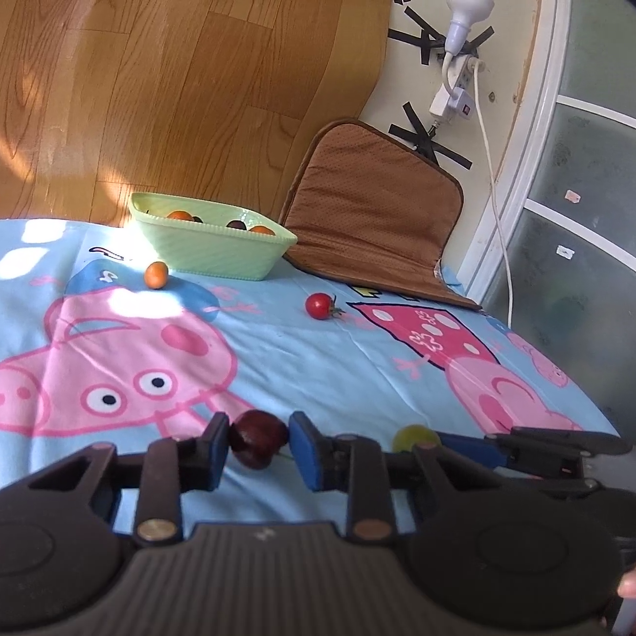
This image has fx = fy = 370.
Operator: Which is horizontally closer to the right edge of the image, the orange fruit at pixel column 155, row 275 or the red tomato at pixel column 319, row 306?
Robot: the red tomato
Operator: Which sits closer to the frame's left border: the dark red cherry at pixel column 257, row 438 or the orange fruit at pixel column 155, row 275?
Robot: the orange fruit
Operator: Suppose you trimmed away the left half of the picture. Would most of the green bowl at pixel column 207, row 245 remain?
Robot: no
